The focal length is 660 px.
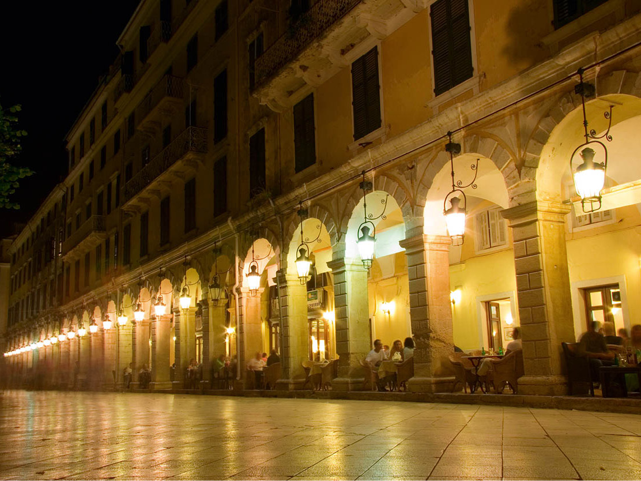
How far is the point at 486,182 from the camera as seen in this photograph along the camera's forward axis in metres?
14.6

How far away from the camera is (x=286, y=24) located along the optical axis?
1851 centimetres

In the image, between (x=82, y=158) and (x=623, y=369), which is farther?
(x=82, y=158)

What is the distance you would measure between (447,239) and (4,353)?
6168 centimetres

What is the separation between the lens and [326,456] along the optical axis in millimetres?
5786

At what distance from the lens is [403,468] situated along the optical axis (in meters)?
5.06

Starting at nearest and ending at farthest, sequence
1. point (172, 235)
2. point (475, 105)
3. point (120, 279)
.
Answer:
point (475, 105)
point (172, 235)
point (120, 279)

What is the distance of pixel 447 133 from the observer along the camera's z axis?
12.3m

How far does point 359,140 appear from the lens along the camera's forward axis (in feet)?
49.4

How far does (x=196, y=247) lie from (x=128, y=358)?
1020 cm

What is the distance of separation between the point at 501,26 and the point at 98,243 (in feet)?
95.8

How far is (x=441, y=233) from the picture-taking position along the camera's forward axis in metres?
13.1

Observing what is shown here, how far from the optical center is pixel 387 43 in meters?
14.5

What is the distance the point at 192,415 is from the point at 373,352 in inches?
189

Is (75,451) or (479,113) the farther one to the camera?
(479,113)

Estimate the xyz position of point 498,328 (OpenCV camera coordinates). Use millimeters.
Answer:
(4823, 2377, 17991)

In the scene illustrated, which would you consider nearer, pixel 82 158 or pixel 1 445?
pixel 1 445

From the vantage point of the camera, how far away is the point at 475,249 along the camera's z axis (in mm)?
18253

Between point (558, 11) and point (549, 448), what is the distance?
24.2 feet

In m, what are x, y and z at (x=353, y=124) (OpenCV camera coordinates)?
(0.77, -2.71, 15.49)

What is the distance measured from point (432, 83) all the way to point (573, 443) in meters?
8.57

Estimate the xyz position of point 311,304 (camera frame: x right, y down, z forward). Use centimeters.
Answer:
(-32, 232, 2395)

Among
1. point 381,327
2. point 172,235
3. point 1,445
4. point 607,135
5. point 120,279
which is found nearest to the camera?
point 1,445
